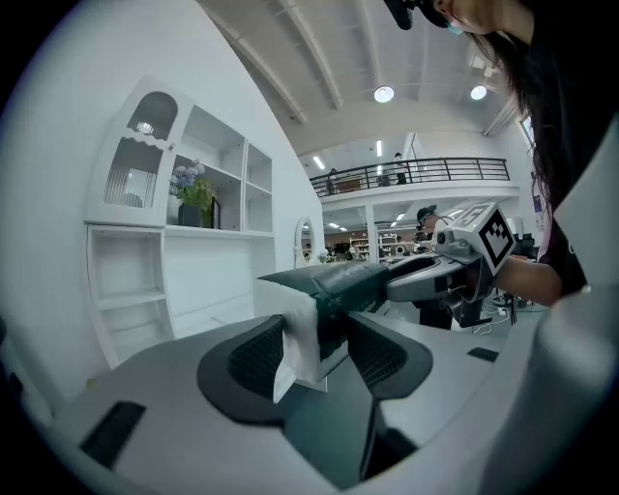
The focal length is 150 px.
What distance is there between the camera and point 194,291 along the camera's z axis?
2.261ft

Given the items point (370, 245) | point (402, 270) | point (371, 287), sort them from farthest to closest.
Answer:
point (370, 245)
point (402, 270)
point (371, 287)

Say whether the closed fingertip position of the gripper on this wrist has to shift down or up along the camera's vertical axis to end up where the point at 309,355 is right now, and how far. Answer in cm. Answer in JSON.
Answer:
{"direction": "down", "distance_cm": 2.1}

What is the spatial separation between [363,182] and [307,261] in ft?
12.512

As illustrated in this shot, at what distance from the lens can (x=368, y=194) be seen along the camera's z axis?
4.050 meters

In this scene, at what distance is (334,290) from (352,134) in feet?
19.143

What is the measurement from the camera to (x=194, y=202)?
624 millimetres

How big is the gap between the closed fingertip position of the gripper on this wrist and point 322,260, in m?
2.333

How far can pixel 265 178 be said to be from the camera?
106.7cm

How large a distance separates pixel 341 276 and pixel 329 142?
226.22 inches

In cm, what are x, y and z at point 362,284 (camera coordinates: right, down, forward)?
(4.2, 3.4, 11.6)

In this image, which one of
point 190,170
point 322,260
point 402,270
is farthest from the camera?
point 322,260

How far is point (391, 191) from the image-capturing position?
12.448ft

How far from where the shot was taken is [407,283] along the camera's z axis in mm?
150

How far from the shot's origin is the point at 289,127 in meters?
4.601

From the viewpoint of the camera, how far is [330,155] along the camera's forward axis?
554.1 centimetres

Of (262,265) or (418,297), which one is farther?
(262,265)

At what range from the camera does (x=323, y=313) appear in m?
0.087

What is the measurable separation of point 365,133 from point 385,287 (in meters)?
5.807

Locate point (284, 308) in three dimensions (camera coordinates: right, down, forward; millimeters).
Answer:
(-19, 45, 96)

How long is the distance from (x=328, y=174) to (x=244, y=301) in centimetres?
480.8

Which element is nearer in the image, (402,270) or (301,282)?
(301,282)

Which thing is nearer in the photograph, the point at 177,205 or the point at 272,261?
the point at 177,205

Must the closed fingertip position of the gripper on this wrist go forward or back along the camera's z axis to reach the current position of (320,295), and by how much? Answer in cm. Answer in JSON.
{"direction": "back", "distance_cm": 2.0}

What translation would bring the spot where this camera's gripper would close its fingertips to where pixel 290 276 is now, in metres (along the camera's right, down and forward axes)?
(-0.024, -0.029, 0.000)

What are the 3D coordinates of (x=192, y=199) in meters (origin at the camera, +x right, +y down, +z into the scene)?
(-0.608, -0.228, 0.611)

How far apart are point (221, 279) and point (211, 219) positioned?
0.403 m
